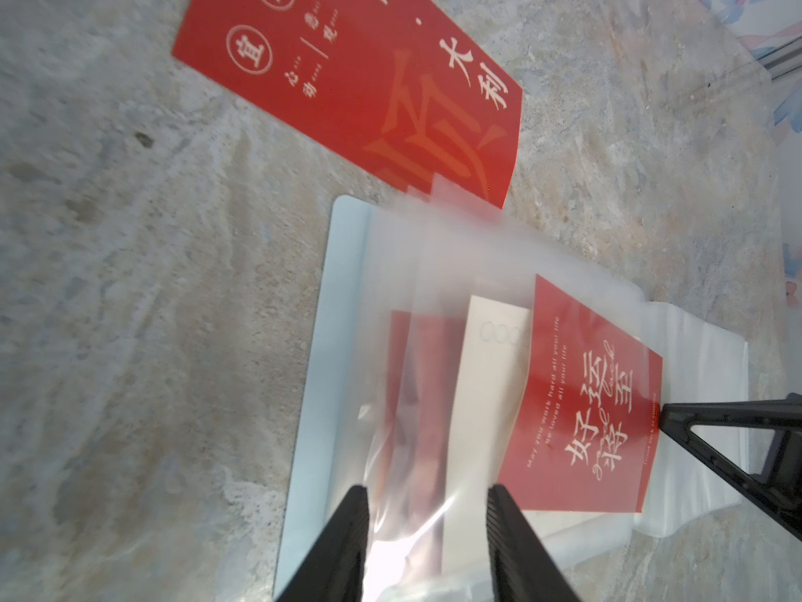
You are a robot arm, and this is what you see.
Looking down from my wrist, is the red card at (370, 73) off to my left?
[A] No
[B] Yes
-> [B] Yes
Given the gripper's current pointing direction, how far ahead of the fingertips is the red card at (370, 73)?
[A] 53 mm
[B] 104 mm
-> [B] 104 mm
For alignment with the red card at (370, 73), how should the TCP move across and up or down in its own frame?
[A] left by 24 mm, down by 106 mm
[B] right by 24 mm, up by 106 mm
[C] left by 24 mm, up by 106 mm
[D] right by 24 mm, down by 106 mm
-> [C] left by 24 mm, up by 106 mm
